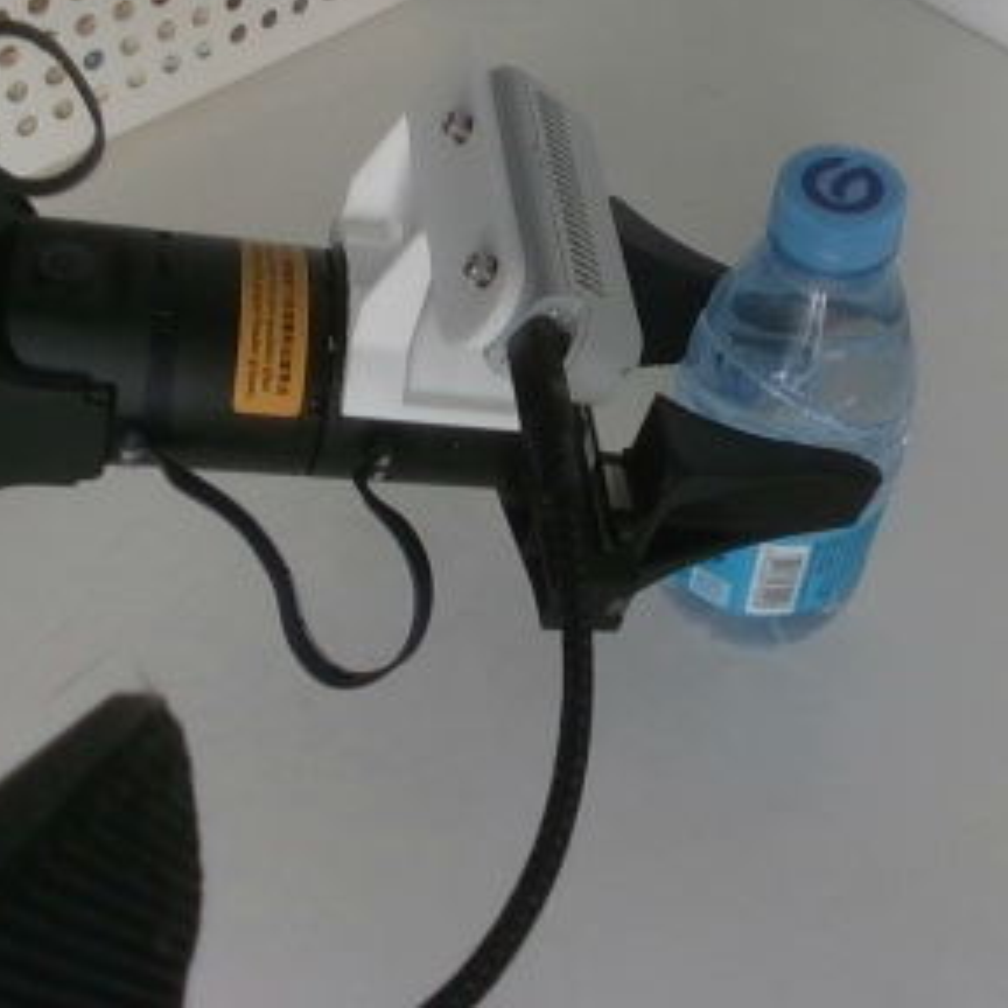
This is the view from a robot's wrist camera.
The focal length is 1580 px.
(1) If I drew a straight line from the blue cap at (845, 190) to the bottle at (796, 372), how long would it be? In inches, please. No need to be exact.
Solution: 2 inches
